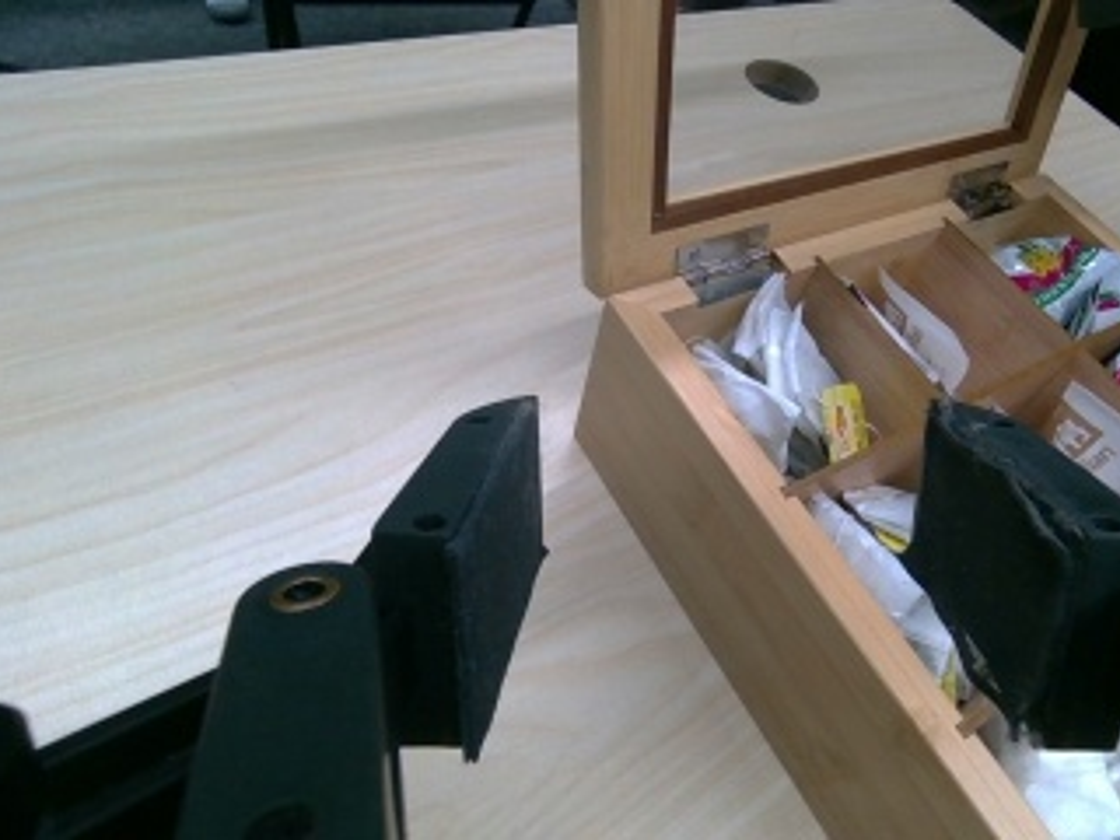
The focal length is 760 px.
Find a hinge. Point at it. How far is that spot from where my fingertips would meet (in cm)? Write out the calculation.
Where the fingertips would meet: at (733, 470), depth: about 11.4 cm
Hinge: at (722, 260), depth: about 25.1 cm
Forward = object depth - fingertip depth = 25.1 - 11.4 = 13.7 cm
Right of the fingertips: about 0.8 cm
Down from the fingertips: about -6.0 cm
Straight-line distance = sqrt(forward^2 + right^2 + down^2) = sqrt(13.7^2 + 0.8^2 + (-6.0)^2) = 15.0 cm
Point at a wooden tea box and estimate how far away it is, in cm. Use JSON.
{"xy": [789, 190], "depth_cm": 25.7}
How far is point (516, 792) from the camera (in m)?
0.213
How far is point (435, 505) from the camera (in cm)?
7.6
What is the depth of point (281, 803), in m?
0.048
